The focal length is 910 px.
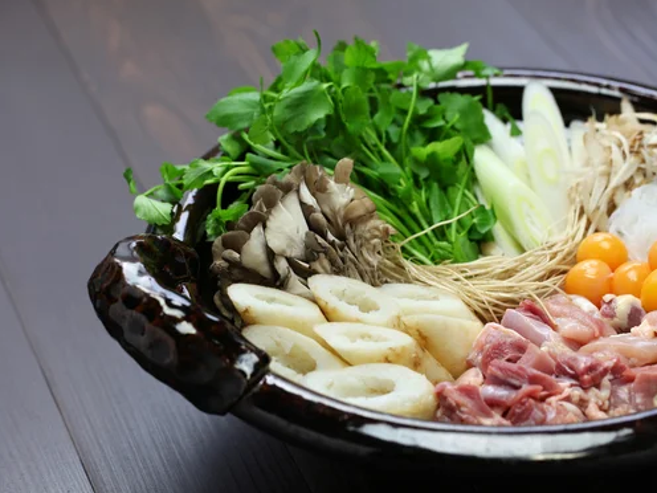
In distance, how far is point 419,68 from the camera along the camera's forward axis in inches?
81.9

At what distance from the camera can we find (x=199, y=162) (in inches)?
70.8

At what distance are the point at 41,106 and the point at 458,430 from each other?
1781 millimetres

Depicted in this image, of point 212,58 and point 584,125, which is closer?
point 584,125

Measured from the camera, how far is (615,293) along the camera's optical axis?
1.81 m

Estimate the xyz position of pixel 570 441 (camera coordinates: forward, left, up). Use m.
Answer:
(1.20, -0.32, -0.26)

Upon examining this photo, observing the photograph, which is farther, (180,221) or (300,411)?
(180,221)

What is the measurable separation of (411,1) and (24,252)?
4.91 ft

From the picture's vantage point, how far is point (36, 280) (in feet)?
6.87

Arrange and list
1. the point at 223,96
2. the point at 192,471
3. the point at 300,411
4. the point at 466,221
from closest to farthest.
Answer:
the point at 300,411 < the point at 192,471 < the point at 466,221 < the point at 223,96

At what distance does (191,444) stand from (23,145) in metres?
1.13

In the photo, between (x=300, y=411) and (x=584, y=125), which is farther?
(x=584, y=125)

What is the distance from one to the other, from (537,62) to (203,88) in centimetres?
97

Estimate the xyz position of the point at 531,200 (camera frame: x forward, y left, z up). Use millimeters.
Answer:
(2030, -453, 102)

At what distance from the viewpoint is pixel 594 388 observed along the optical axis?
4.69 feet

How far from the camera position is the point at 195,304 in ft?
4.46

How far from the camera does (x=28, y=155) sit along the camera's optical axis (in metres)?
2.41

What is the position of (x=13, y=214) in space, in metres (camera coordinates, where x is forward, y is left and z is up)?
(2.25, 0.78, 0.08)

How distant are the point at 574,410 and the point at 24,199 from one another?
150 cm

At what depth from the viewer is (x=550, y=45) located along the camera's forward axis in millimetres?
2711

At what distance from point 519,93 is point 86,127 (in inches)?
45.9

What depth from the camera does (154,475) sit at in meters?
1.66

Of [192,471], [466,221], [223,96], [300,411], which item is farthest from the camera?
[223,96]
